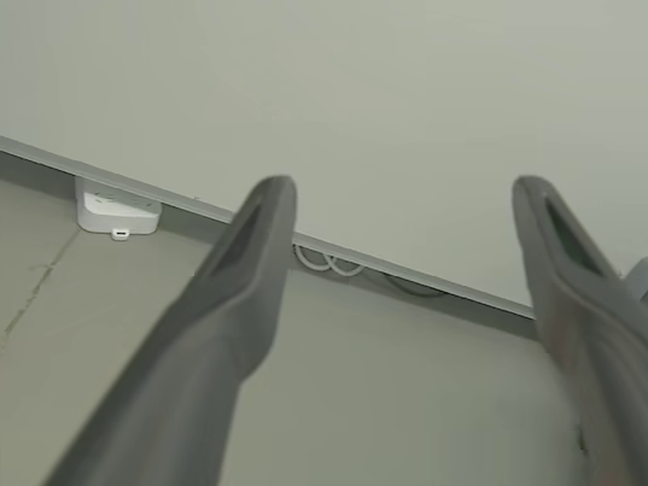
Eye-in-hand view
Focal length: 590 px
[INFO] the spot at <588, 57> camera distance: 60.4 cm
[INFO] the spot at <397, 111> camera distance: 66.5 cm
[INFO] the spot at <375, 250> camera distance: 80.9 cm
